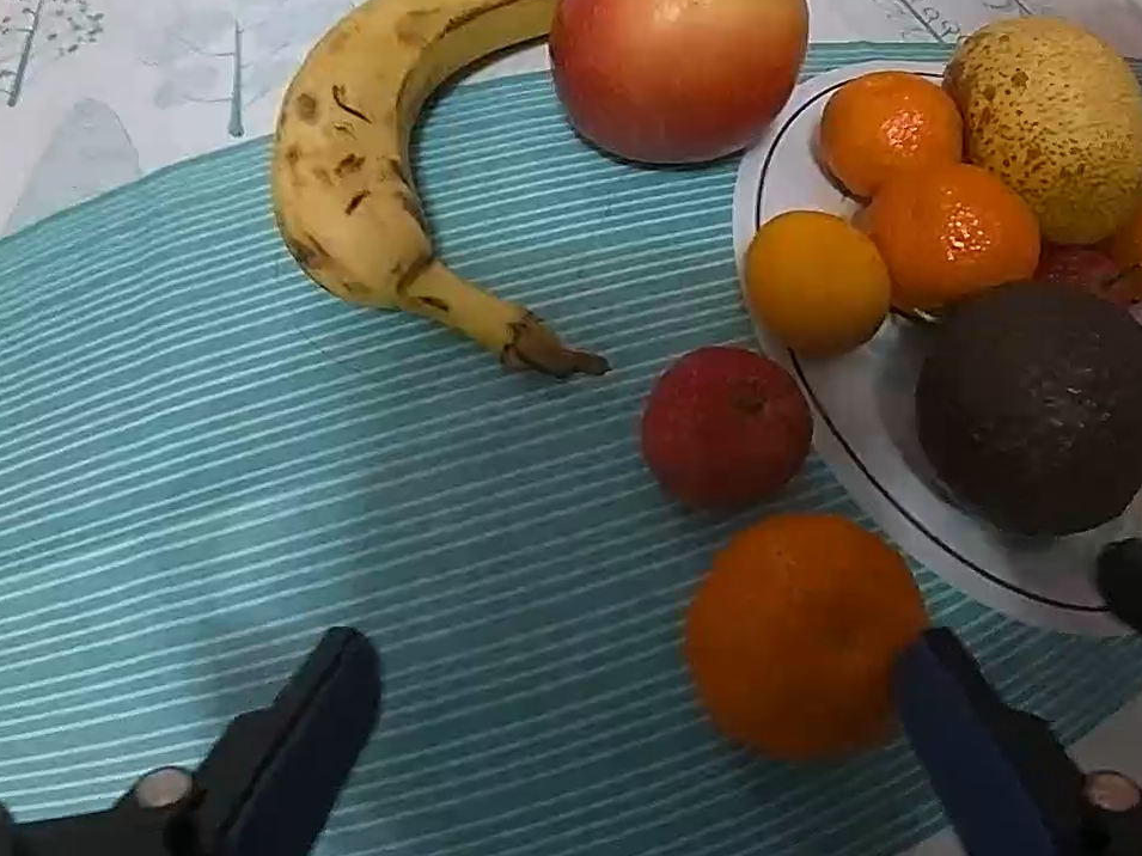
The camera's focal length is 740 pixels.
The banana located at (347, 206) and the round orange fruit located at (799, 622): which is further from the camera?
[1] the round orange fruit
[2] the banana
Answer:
2
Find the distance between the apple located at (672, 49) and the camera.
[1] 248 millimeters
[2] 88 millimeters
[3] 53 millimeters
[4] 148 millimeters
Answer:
4
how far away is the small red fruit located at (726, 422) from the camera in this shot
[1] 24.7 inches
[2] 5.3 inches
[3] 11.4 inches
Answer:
2
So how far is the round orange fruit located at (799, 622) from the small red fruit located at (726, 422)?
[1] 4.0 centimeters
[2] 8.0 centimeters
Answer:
1
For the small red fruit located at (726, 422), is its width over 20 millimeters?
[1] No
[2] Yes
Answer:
2
